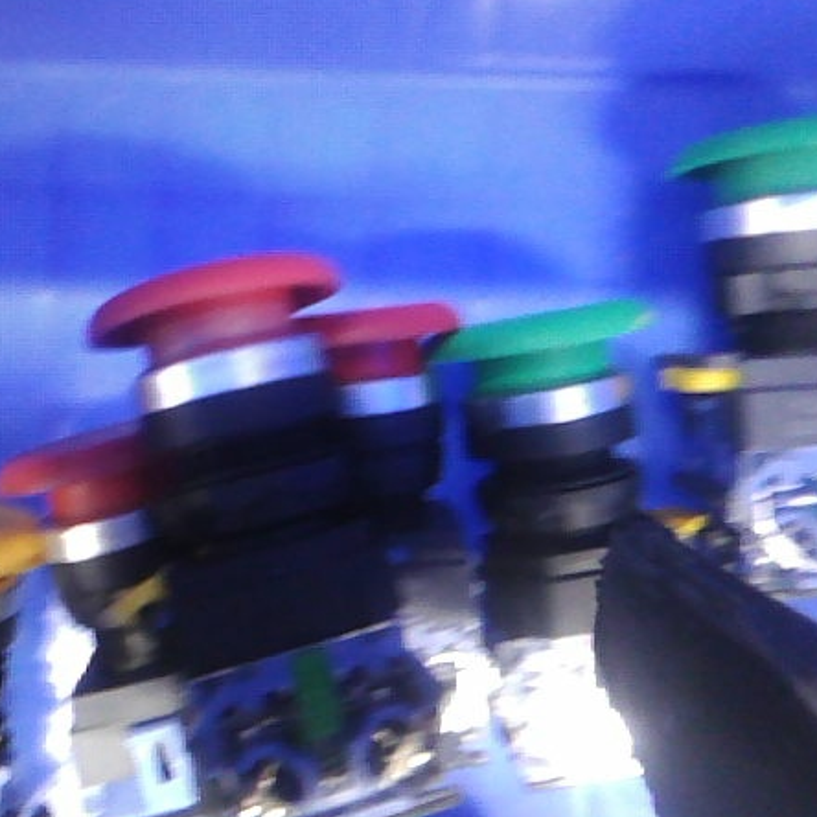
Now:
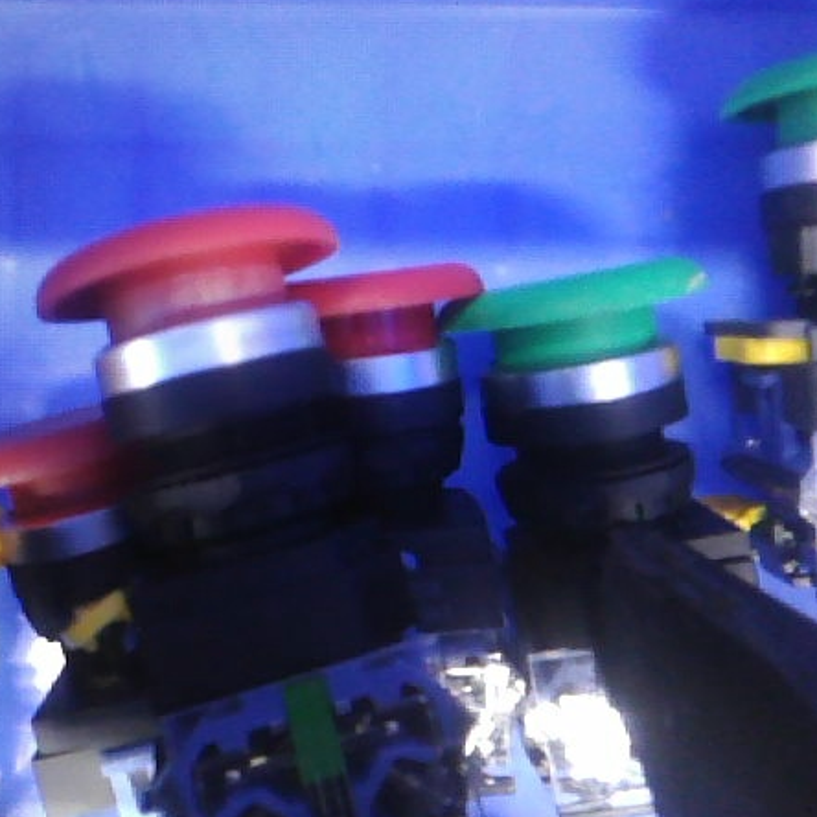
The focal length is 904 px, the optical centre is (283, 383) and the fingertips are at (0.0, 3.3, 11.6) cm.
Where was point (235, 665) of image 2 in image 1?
[251, 639]
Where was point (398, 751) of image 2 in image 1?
[386, 713]
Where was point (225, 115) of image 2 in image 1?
[239, 169]
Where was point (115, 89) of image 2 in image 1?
[141, 146]
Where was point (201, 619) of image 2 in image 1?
[224, 599]
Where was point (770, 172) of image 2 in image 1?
[708, 226]
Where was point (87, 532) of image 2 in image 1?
[123, 530]
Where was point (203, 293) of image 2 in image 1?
[228, 327]
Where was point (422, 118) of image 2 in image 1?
[410, 175]
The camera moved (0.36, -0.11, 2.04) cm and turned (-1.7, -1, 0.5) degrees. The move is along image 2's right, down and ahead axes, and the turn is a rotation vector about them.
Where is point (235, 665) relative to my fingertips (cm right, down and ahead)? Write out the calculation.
In image 1: (251, 639)
Lens distortion: small
With the camera's turn undone = (251, 639) rotated by (1.7, 1, -0.5) degrees = (269, 610)
Disparity in y = 610 - 665 = -55 px
Pixels from centre = 610 - 383 = 227 px
Depth = (focal length * move down - pixels from centre * move ahead) / disparity = (904 * (-0.11) - 227 * 2.04) / (-55) = (-99.44 - 463.08) / (-55) = -562.52 / (-55) = 10.2 cm
Right of the camera = (x - centre x) * depth / focal length = (235 - 283) * 10.2 / 904 = -0.5 cm
Down from the camera = (y - centre y) * depth / focal length = (665 - 383) * 10.2 / 904 = 3.2 cm
Offset = (right, down, depth) - fingertips = (-0.5, 3.2, 10.2) - (0.0, 3.3, 11.6) = (-0.5, -0.1, -1.4) cm
If I closed now, would that point be between the fingertips? yes
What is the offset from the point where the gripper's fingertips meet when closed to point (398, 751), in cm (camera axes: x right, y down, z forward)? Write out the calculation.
In image 1: (386, 713)
Lens distortion: small
With the camera's turn undone = (386, 713) rotated by (1.7, 1, -0.5) degrees = (404, 683)
Disparity in y = 683 - 751 = -68 px
Pixels from centre = 683 - 383 = 300 px
Depth = (focal length * move down - pixels from centre * move ahead) / disparity = (904 * (-0.11) - 300 * 2.04) / (-68) = (-99.44 - 612) / (-68) = -711.44 / (-68) = 10.5 cm
Right of the camera = (x - centre x) * depth / focal length = (398 - 283) * 10.5 / 904 = 1.3 cm
Down from the camera = (y - centre y) * depth / focal length = (751 - 383) * 10.5 / 904 = 4.3 cm
Offset = (right, down, depth) - fingertips = (1.3, 4.3, 10.5) - (0.0, 3.3, 11.6) = (1.3, 1.0, -1.1) cm
If I closed now, would that point be between the fingertips? yes
